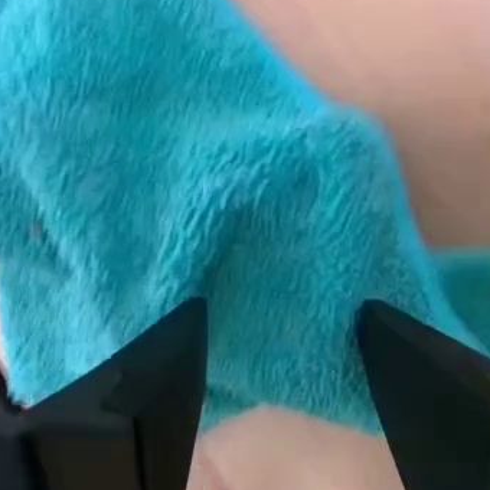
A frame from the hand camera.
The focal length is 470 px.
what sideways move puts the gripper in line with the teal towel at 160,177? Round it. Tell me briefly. Estimate: 3 centimeters to the left.
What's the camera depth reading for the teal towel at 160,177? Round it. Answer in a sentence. It's roughly 12 centimeters from the lens.
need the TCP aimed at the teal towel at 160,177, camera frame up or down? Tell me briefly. Up, as the camera sees it.
